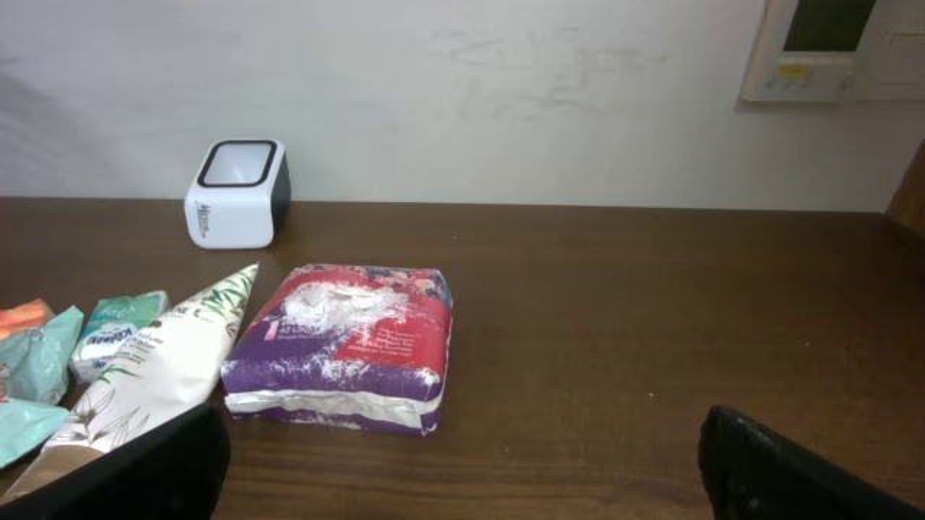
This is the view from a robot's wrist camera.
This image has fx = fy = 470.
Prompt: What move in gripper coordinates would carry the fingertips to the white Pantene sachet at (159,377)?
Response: left 18.8 centimeters / down 11.8 centimeters / forward 16.0 centimeters

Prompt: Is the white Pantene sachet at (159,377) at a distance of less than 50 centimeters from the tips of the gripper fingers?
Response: yes

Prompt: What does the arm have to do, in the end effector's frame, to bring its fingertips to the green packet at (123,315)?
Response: left 25.7 centimeters / down 11.6 centimeters / forward 23.1 centimeters

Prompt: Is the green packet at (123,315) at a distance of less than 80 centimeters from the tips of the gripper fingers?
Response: yes

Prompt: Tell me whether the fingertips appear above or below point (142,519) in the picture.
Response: above

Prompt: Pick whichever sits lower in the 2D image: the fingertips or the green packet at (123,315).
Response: the fingertips

